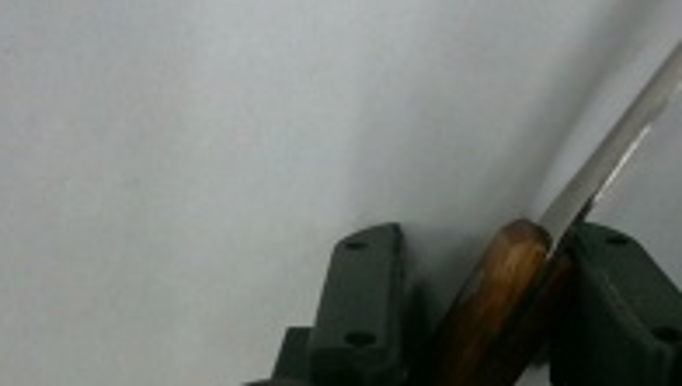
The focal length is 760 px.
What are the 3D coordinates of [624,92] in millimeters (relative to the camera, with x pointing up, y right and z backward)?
(13, 38, -98)

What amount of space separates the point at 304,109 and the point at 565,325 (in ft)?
0.144

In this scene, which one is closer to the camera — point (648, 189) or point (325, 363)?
point (325, 363)

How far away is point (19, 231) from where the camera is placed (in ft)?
0.361

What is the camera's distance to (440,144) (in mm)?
102

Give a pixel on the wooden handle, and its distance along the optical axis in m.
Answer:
(468, 346), 0.089 m

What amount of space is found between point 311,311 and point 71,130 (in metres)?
0.041

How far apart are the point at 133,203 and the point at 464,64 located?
49 millimetres

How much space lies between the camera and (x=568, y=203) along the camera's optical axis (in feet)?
0.335

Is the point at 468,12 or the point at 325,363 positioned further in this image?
the point at 468,12

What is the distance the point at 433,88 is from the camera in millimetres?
100

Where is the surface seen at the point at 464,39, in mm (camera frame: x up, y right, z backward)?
(20, 16, -98)

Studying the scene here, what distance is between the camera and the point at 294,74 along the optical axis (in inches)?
3.99

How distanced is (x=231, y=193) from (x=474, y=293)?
0.036 metres

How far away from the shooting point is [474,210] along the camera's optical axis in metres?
0.104

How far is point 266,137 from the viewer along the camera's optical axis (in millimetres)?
104

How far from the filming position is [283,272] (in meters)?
0.108
